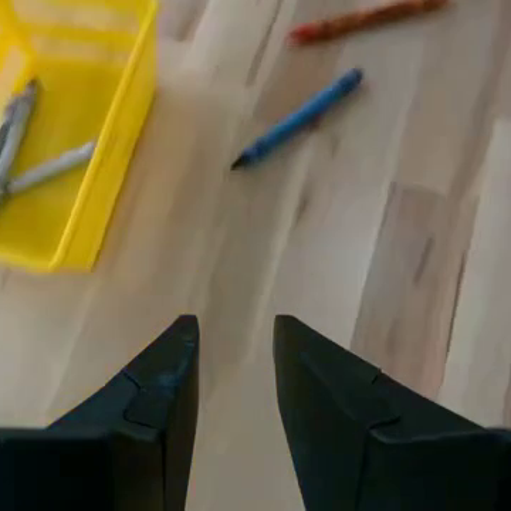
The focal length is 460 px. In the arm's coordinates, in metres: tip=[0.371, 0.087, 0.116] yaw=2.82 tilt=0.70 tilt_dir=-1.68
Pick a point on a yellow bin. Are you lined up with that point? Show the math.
Yellow bin: at (77, 43)
Going straight down, the gripper lands at: (265, 380)
Gap right in the image: about -0.099 m
Gap up in the image: about 0.194 m
Image right, in the arm's axes = (cos(yaw), sin(yaw)) = (cos(2.82), sin(2.82)) = (-0.949, 0.316)
Image up, in the arm's axes = (-sin(yaw), cos(yaw)) = (-0.316, -0.949)
Move = gap right * image right + gap up * image up = -0.099 * (-0.949, 0.316) + 0.194 * (-0.316, -0.949) = (0.033, -0.215) m
Target = tip + move = (0.371, 0.087) + (0.033, -0.215) = (0.404, -0.128) m
Distance to move = sqrt(0.033^2 + (-0.215)^2) = 0.218 m
Lined up (within 0.02 m)? 0.218 >= 0.02, so no
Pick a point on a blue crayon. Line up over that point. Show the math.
Blue crayon: at (345, 84)
Going straight down, the gripper lands at: (265, 380)
Gap right in the image: about 0.053 m
Gap up in the image: about 0.158 m
Image right, in the arm's axes = (cos(yaw), sin(yaw)) = (cos(2.82), sin(2.82)) = (-0.949, 0.316)
Image up, in the arm's axes = (-sin(yaw), cos(yaw)) = (-0.316, -0.949)
Move = gap right * image right + gap up * image up = 0.053 * (-0.949, 0.316) + 0.158 * (-0.316, -0.949) = (-0.100, -0.133) m
Target = tip + move = (0.371, 0.087) + (-0.100, -0.133) = (0.271, -0.046) m
Distance to move = sqrt((-0.100)^2 + (-0.133)^2) = 0.166 m
Lined up before moving (within 0.02 m)? 0.166 >= 0.02, so no
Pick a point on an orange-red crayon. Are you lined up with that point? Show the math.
Orange-red crayon: at (320, 30)
Going straight down, the gripper lands at: (265, 380)
Gap right in the image: about 0.044 m
Gap up in the image: about 0.201 m
Image right, in the arm's axes = (cos(yaw), sin(yaw)) = (cos(2.82), sin(2.82)) = (-0.949, 0.316)
Image up, in the arm's axes = (-sin(yaw), cos(yaw)) = (-0.316, -0.949)
Move = gap right * image right + gap up * image up = 0.044 * (-0.949, 0.316) + 0.201 * (-0.316, -0.949) = (-0.105, -0.177) m
Target = tip + move = (0.371, 0.087) + (-0.105, -0.177) = (0.266, -0.090) m
Distance to move = sqrt((-0.105)^2 + (-0.177)^2) = 0.206 m
Lined up (within 0.02 m)? 0.206 >= 0.02, so no
